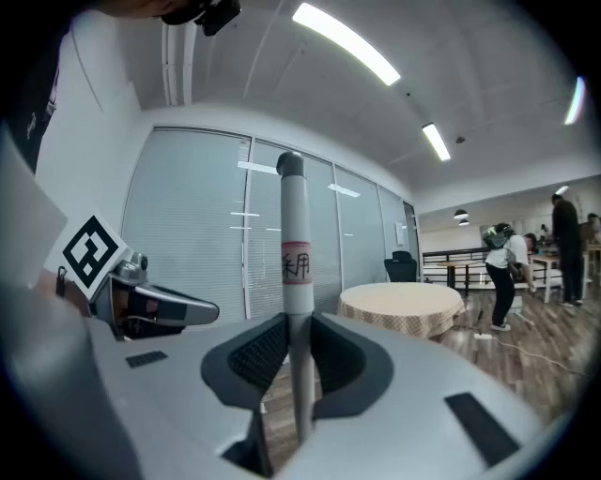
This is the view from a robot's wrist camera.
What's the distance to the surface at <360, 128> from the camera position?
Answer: 91.9 in
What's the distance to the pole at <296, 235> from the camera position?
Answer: 4.0 in
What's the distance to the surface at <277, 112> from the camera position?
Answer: 57.6 in
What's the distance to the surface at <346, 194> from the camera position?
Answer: 73.8 in
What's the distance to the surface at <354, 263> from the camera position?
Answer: 69.8 in
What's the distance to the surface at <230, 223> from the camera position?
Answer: 44.1 in
